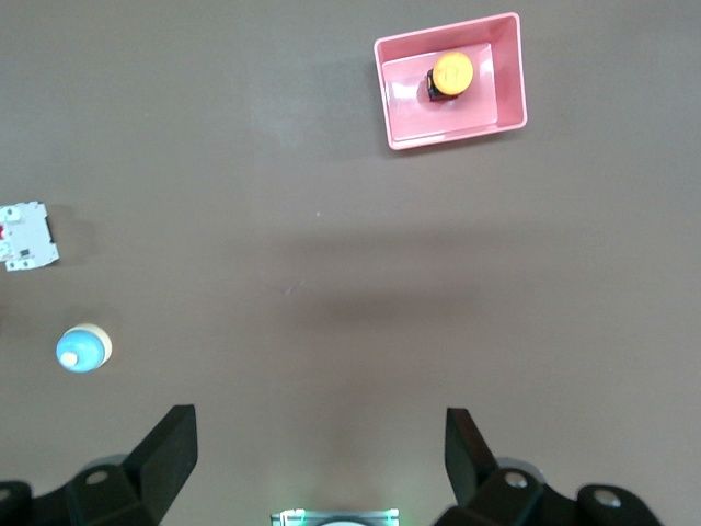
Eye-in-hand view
sideways move to the yellow button	Right 109 mm.
Wrist-cam up/down from the gripper's centerline toward the yellow button	Up.
the yellow button approach depth from the gripper tips	275 mm.
